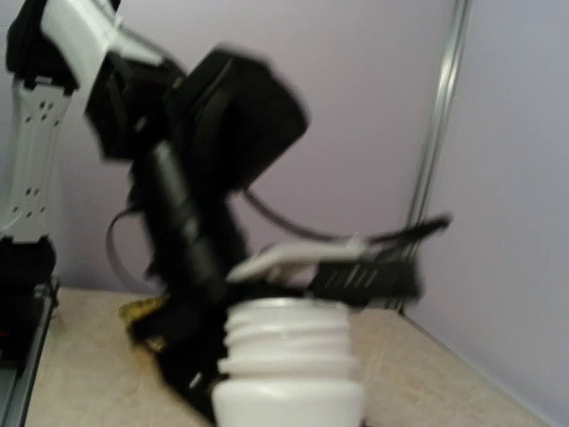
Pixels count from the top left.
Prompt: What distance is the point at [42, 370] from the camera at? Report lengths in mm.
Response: 502 mm.

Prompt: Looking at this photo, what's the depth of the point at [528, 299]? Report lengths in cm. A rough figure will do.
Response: 72 cm.

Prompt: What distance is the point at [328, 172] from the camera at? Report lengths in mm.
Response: 934 mm.

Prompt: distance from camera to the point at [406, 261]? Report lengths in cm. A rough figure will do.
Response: 21 cm.

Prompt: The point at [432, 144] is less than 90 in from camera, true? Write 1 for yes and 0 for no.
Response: 1

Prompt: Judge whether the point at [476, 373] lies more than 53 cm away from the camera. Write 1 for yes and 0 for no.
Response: 1

